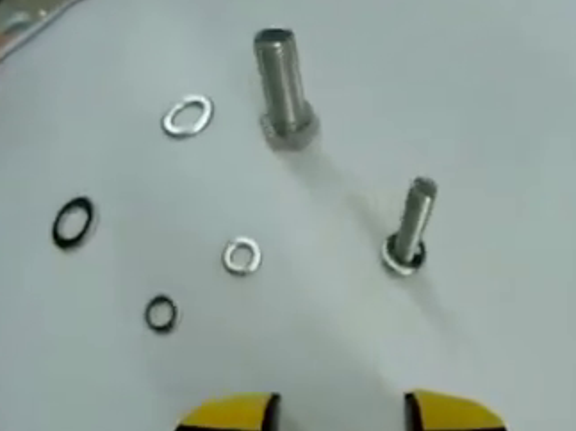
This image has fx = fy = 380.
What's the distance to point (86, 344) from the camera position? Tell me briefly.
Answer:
The camera sees point (86, 344) at a depth of 16.9 cm.
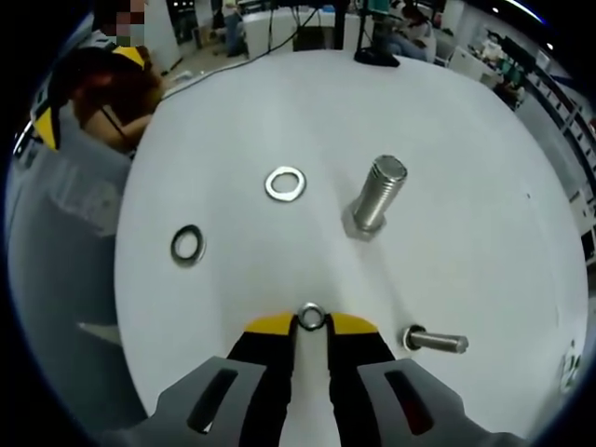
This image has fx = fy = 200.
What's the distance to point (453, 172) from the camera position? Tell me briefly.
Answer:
The camera sees point (453, 172) at a depth of 17.2 cm.
